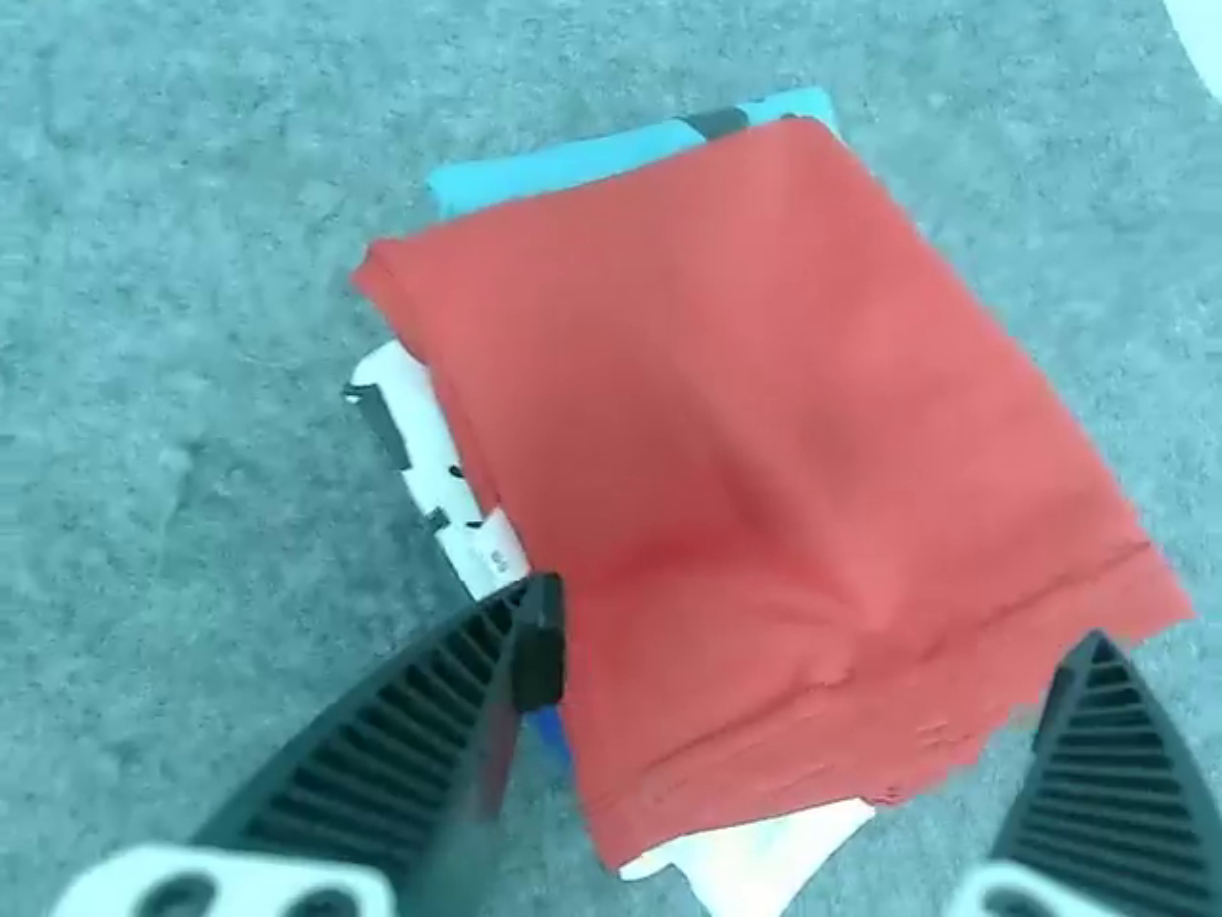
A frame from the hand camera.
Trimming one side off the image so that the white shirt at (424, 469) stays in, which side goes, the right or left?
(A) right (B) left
(A) right
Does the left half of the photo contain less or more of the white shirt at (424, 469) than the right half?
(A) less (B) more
(B) more
